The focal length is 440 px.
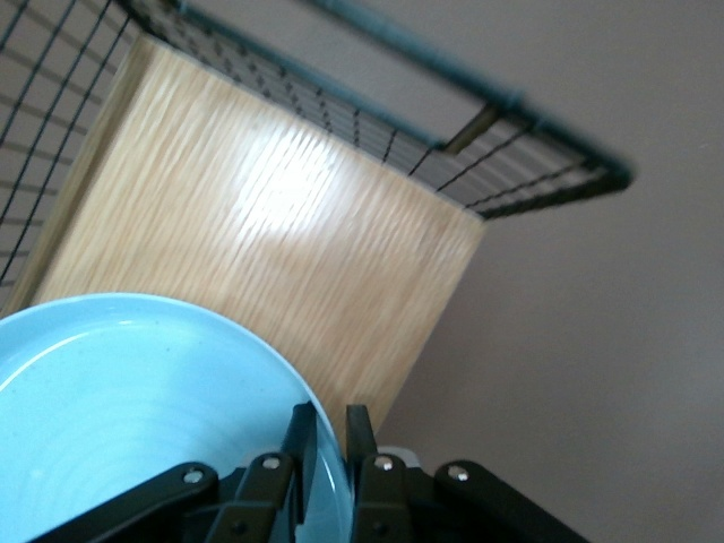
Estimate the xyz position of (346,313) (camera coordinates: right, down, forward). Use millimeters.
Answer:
(-7, 16, 174)

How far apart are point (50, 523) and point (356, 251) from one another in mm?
149

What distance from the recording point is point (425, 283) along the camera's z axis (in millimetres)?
174

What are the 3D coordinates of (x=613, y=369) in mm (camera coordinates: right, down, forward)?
(200, 77, 349)

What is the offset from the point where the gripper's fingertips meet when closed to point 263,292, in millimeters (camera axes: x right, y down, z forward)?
(-29, -52, 8)

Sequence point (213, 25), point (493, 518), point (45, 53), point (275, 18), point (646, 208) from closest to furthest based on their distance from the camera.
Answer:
point (493, 518) → point (213, 25) → point (45, 53) → point (275, 18) → point (646, 208)

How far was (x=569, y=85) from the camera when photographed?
0.330 metres

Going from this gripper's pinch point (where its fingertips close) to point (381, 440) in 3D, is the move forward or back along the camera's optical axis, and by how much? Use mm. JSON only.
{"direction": "forward", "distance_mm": 182}

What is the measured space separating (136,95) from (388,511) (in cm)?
16.3

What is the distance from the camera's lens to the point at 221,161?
166 millimetres

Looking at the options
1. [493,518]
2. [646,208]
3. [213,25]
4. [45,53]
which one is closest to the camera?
[493,518]

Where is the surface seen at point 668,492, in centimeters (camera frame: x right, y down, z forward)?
(25.0, 18.1, 35.8)

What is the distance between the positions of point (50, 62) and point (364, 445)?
16.4 centimetres

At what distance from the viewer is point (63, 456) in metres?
0.158

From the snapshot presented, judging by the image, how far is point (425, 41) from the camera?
12.75 inches

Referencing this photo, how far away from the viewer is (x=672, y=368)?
1.151 feet

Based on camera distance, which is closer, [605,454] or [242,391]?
[242,391]

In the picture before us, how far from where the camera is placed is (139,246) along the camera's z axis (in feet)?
0.551

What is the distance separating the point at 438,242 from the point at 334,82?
206mm

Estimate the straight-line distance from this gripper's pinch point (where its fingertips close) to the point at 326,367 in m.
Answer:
0.025

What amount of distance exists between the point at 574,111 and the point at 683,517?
0.344m

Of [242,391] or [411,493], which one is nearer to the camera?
[411,493]

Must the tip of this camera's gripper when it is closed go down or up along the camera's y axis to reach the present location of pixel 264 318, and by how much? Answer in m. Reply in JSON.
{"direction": "up", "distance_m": 0.042}

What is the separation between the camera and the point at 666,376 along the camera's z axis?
1.152 feet

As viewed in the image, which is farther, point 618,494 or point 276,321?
point 618,494

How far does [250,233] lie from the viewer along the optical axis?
0.169m

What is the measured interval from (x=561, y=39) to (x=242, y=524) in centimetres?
37.3
